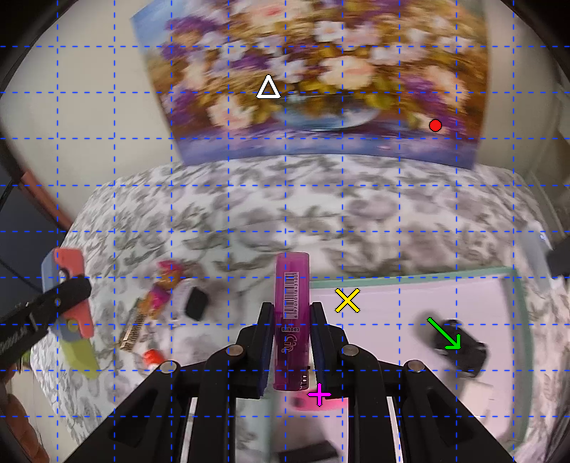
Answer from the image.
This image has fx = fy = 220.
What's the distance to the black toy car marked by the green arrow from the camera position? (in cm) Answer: about 14.4 cm
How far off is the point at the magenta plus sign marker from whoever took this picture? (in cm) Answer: about 13.9 cm
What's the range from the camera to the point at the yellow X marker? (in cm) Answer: about 21.8 cm
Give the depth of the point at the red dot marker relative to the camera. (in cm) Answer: about 25.0 cm
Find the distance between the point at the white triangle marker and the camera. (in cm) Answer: about 27.1 cm
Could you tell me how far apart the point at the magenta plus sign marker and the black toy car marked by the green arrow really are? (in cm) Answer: about 13.7 cm
